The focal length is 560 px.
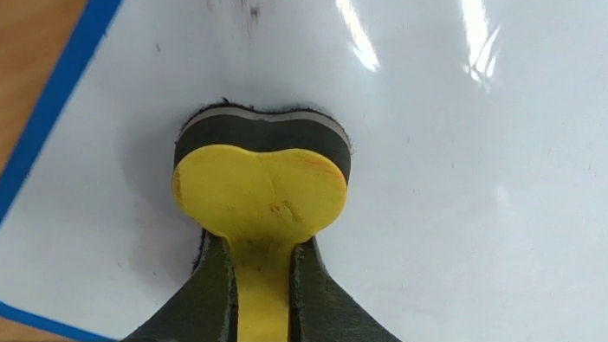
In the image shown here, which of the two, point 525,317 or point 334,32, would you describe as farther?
point 525,317

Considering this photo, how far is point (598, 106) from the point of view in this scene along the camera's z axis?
0.492 feet

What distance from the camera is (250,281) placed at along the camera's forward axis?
0.127m

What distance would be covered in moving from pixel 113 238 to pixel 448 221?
98 millimetres

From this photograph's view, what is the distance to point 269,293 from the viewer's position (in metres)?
0.128

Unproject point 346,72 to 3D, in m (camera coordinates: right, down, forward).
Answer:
(0.009, -0.022, 0.127)

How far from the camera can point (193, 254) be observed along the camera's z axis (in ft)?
0.540

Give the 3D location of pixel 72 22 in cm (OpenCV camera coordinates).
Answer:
(-7.7, -5.0, 18.2)

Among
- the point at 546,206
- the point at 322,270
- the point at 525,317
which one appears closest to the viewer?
the point at 322,270

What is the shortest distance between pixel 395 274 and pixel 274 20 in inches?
3.56

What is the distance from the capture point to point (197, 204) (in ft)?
0.379

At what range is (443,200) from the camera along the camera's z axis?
0.160 meters

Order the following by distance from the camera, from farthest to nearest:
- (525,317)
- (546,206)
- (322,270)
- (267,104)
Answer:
(525,317) > (546,206) > (267,104) > (322,270)

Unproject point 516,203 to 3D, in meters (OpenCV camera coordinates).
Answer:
(0.061, 0.009, 0.165)

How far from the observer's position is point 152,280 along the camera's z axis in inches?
6.68

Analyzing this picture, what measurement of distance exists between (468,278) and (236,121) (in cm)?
9.9

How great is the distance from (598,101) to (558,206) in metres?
0.033

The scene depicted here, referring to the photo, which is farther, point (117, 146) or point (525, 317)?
point (525, 317)

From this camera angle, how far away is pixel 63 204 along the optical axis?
156 millimetres

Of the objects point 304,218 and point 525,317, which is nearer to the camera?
point 304,218

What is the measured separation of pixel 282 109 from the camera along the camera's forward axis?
0.131 meters

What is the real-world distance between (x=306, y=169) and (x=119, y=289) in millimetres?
92

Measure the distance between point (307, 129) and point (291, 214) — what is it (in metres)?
0.018
